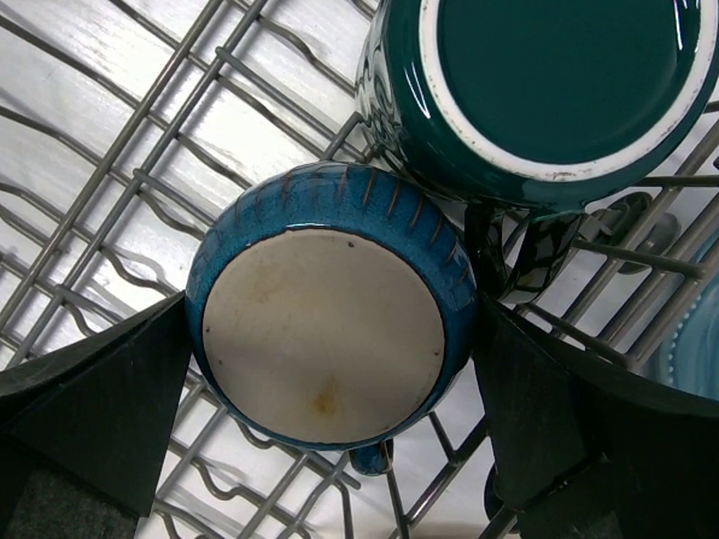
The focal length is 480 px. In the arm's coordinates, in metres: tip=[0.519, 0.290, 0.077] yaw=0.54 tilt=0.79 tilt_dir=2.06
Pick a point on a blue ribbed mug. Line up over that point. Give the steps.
Blue ribbed mug: at (332, 288)
Going straight down, the gripper lands at: (331, 305)
Error right in the picture ≈ 0.001 m
Error up in the picture ≈ 0.013 m
Picture right, in the arm's axes = (cos(yaw), sin(yaw)) = (cos(0.54), sin(0.54)) = (0.858, 0.514)
Picture up, in the arm's axes = (-sin(yaw), cos(yaw)) = (-0.514, 0.858)
Move = error right × picture right + error up × picture up = 0.001 × (0.858, 0.514) + 0.013 × (-0.514, 0.858) = (-0.006, 0.012) m
Target = tip + move = (0.519, 0.290) + (-0.006, 0.012) = (0.513, 0.302) m
Length of the move = √((-0.006)² + 0.012²) = 0.013 m
Lined up before moving (within 0.02 m)? 0.013 < 0.02, so yes
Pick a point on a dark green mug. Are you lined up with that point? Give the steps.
Dark green mug: at (525, 86)
Going straight down, the gripper lands at: (331, 305)
Error right in the picture ≈ 0.044 m
Error up in the picture ≈ 0.059 m
Picture right, in the arm's axes = (cos(yaw), sin(yaw)) = (cos(0.54), sin(0.54)) = (0.858, 0.514)
Picture up, in the arm's axes = (-sin(yaw), cos(yaw)) = (-0.514, 0.858)
Move = error right × picture right + error up × picture up = 0.044 × (0.858, 0.514) + 0.059 × (-0.514, 0.858) = (0.007, 0.073) m
Target = tip + move = (0.519, 0.290) + (0.007, 0.073) = (0.526, 0.363) m
Length of the move = √(0.007² + 0.073²) = 0.073 m
Lined up (within 0.02 m)? 0.073 ≥ 0.02, so no
